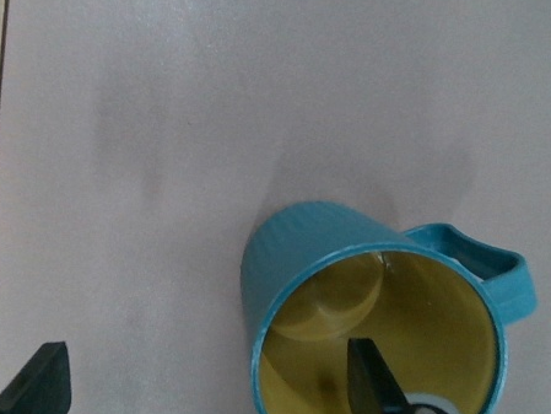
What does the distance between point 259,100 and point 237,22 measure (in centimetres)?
3.8

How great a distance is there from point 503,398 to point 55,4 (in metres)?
0.307

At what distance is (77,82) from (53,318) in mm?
117

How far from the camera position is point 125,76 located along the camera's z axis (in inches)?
8.57

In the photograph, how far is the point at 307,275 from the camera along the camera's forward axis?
0.152 meters

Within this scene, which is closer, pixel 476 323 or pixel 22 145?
pixel 476 323

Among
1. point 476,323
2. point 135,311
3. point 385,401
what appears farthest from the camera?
point 135,311

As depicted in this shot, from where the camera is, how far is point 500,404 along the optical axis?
10.78 inches

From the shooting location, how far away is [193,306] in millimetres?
241

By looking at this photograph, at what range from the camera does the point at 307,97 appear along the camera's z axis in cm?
23.0

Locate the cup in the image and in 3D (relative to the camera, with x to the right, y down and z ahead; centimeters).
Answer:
(411, 323), at (6.1, 5.2, 22.2)

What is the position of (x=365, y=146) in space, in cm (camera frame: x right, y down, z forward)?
(4.4, -3.0, 23.8)

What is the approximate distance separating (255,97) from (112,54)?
0.233ft

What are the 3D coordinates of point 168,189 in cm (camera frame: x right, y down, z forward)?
(-5.2, -0.8, 22.9)

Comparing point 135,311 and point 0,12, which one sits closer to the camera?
point 0,12

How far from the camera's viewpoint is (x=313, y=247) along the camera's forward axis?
0.168m

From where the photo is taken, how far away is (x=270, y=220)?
232mm

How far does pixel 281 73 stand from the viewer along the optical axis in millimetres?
227
